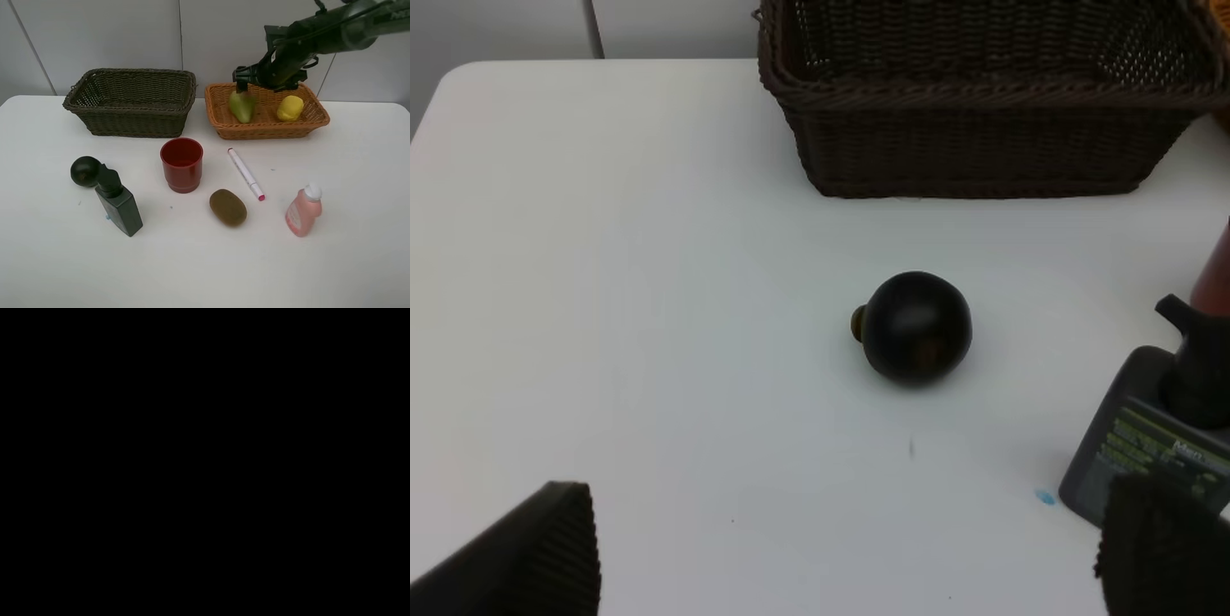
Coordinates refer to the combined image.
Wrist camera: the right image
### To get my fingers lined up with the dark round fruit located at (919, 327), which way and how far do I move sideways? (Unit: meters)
Right: 0.06m.

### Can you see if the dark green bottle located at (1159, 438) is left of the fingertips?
Nope.

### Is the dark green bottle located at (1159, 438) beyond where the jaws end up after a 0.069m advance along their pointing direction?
Yep.

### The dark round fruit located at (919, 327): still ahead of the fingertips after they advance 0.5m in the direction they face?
Nope.

